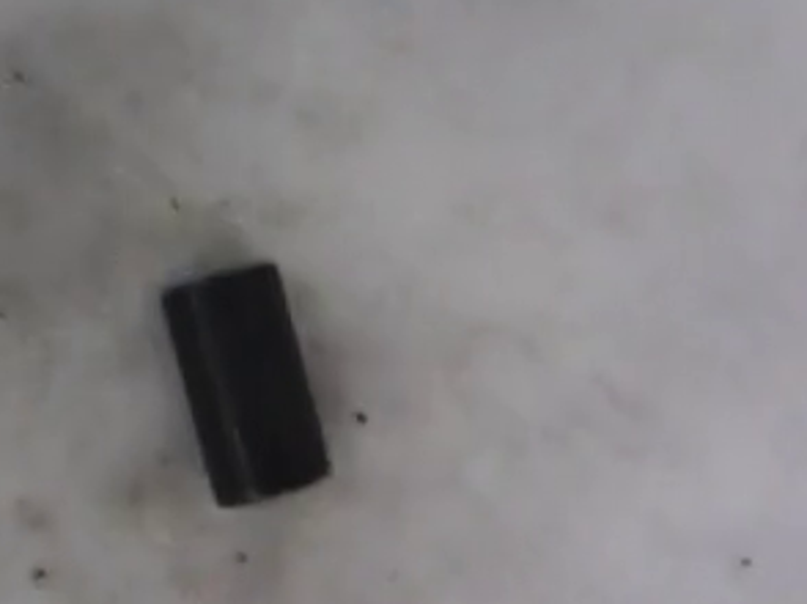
> How wide is the sleeve, for grasping purposes? Answer in centimetres.
1.8 cm.
> Please tell me how long the sleeve is. Answer in centimetres.
3.3 cm.
> depth of the sleeve
Answer in centimetres.
19.7 cm.
